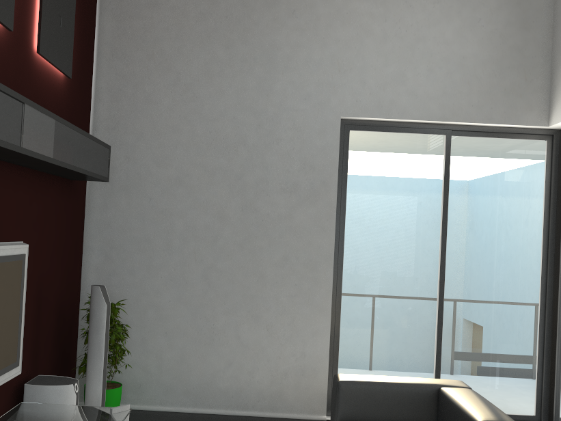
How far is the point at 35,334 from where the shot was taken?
429 centimetres

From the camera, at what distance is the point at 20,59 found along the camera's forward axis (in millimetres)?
3814

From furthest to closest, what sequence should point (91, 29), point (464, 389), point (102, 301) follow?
1. point (91, 29)
2. point (102, 301)
3. point (464, 389)

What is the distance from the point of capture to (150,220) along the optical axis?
5391 mm

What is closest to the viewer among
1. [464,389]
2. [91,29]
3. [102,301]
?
[464,389]

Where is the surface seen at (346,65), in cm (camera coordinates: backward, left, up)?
(-549, -59, 130)

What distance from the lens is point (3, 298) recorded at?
129 inches

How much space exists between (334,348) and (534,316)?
1.84 meters

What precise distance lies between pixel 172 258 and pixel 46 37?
215 cm

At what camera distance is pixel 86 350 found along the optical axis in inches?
195

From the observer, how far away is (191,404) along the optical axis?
5.34 meters

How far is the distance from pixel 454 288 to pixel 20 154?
3.93 m

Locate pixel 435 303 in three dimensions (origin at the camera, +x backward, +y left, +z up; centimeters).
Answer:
(-554, -140, -85)

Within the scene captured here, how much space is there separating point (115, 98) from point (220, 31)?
3.69 feet

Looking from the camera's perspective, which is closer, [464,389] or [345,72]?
[464,389]

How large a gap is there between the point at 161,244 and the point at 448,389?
8.89 ft

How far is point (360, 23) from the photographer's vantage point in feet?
18.1

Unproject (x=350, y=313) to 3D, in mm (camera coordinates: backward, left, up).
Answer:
(-5515, -631, -933)

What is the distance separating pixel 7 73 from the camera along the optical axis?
3642 mm

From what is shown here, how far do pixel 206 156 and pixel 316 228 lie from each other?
3.84 feet

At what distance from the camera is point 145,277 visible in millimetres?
5368

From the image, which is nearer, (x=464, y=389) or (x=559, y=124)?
(x=464, y=389)
